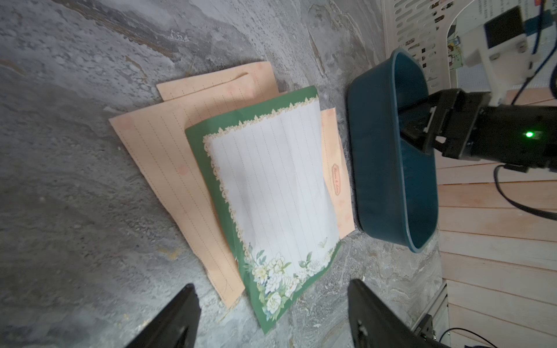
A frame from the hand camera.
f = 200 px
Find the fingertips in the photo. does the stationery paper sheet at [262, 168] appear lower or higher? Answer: The stationery paper sheet at [262, 168] is higher in the photo.
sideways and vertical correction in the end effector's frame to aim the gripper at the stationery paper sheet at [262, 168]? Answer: You'd move 0.009 m left and 0.027 m up.
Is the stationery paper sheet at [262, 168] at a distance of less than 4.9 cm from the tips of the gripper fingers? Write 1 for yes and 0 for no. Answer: 0
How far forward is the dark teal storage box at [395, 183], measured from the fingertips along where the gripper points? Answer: 0.132 m from the fingertips.
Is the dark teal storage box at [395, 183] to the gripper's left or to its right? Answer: Should be right.
